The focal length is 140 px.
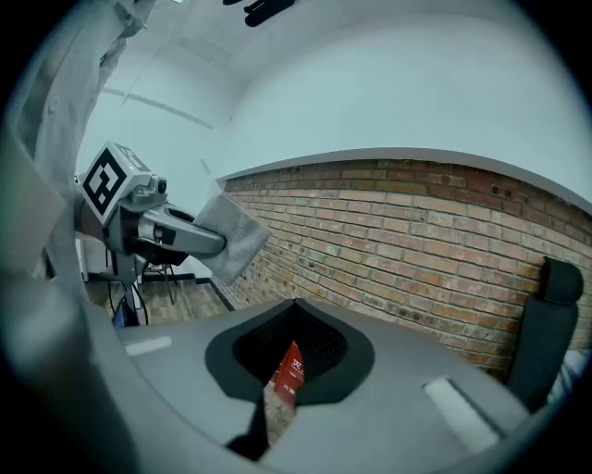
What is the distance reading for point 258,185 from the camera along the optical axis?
3.939 ft

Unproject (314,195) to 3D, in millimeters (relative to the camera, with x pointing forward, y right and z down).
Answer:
(816, 110, -220)

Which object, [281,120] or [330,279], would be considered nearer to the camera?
[330,279]

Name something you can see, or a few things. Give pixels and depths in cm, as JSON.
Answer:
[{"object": "cloth", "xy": [232, 243], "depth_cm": 17.4}]

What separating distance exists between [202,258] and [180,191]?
1.844 metres

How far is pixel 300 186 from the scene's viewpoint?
2.935 feet

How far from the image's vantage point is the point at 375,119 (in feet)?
1.558

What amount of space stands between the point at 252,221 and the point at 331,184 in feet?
2.234

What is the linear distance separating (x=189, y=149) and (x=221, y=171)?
58.1cm

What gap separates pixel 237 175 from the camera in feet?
4.422

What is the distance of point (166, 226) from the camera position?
121mm

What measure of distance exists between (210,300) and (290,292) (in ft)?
3.951

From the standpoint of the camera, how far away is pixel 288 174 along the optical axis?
3.211 ft

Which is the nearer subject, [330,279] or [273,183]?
[330,279]

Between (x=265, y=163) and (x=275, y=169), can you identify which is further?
(x=275, y=169)

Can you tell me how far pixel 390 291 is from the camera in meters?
0.514

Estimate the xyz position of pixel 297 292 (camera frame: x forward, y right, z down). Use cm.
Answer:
(82.0, 0.5, 36.7)

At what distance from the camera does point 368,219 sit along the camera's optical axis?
0.610 m
